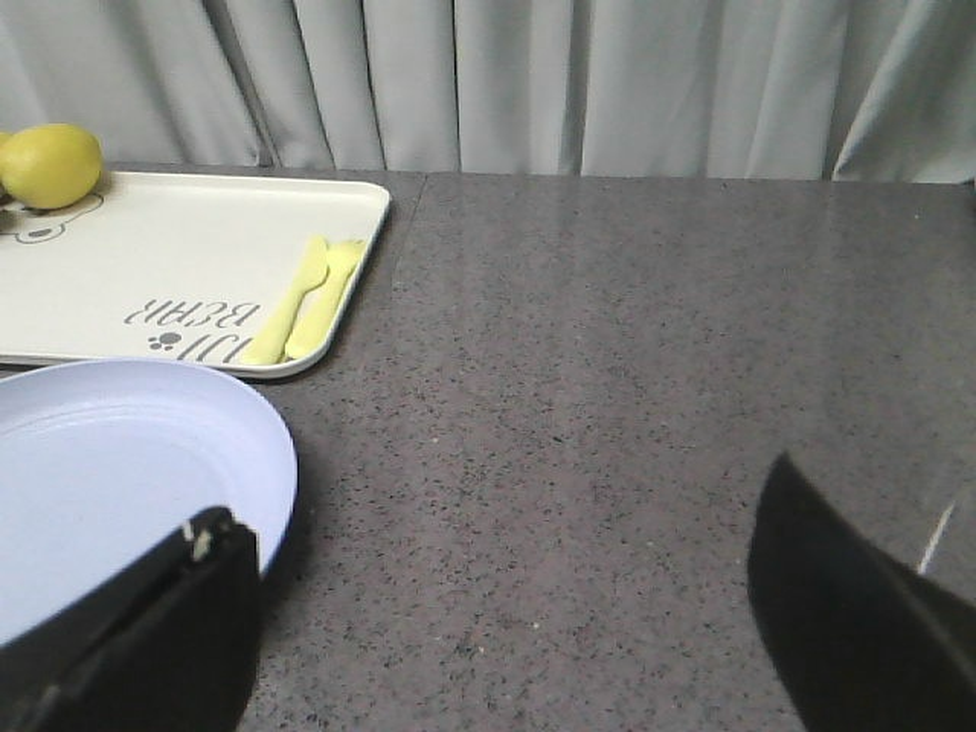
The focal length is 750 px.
Depth of the plate located at (124, 488) from the viewer? Reply in plain English.
=> Roughly 38 centimeters from the viewpoint.
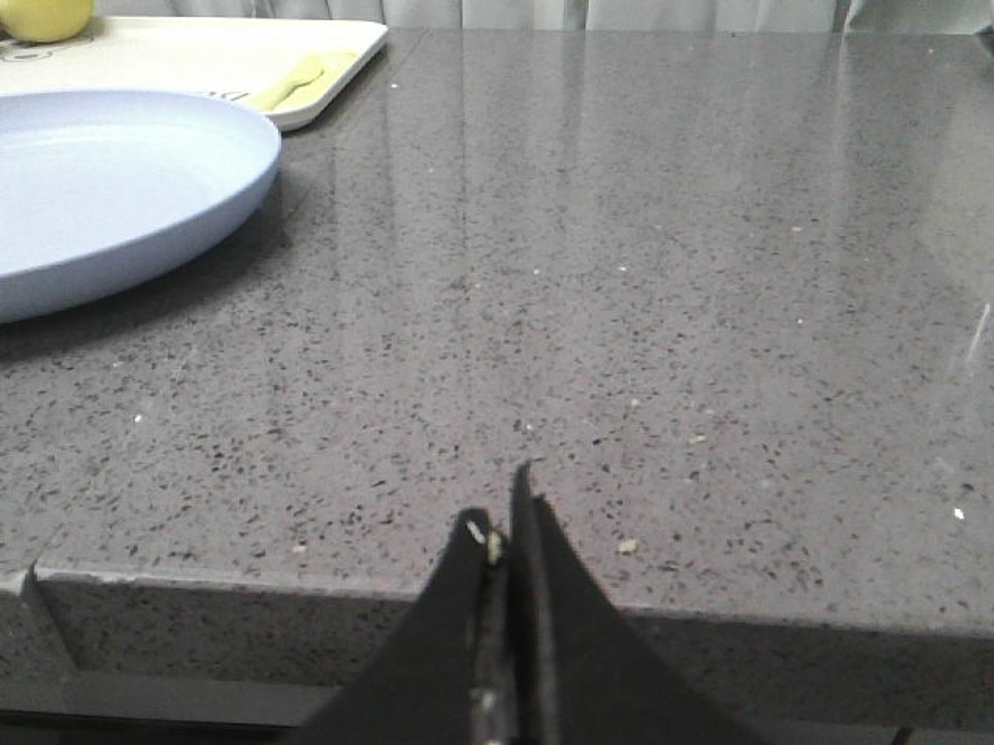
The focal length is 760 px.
Depth of the plate located at (109, 187) from the viewer? Reply in plain English.
=> Roughly 37 centimeters from the viewpoint.
